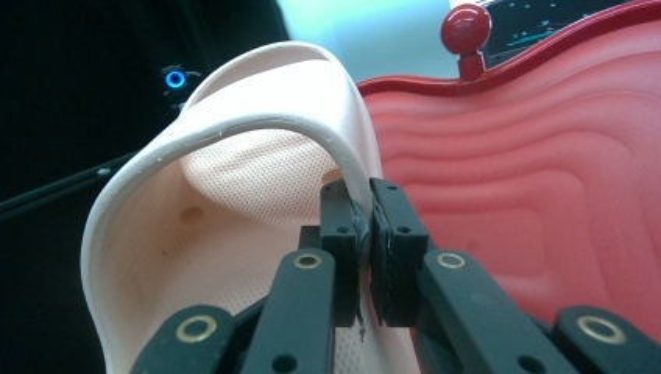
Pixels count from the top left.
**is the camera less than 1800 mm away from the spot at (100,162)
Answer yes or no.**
yes

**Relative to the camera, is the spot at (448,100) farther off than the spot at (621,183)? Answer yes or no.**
yes

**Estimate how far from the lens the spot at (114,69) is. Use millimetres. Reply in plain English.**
It's roughly 1029 mm from the lens.

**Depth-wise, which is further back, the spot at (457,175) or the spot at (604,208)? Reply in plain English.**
The spot at (457,175) is further away.

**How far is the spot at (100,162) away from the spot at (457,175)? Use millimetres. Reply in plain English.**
About 1088 mm, straight-line.

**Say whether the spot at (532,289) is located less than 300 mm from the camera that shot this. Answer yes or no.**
yes

